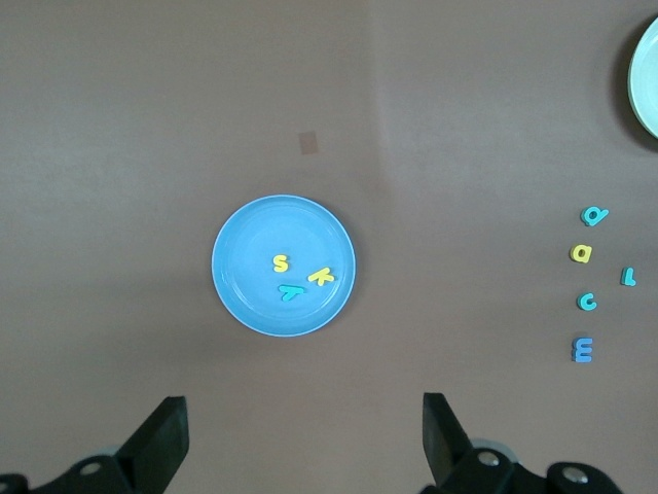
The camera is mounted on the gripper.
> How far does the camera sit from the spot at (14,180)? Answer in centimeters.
Around 56 cm.
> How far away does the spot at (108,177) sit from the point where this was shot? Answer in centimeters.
I'd estimate 56 cm.
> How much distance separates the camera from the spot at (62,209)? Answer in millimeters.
About 563 mm.
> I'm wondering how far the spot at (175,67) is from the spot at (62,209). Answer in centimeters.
The distance is about 26 cm.
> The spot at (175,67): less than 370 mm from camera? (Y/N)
N
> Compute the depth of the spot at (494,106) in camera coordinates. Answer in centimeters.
Around 54 cm.
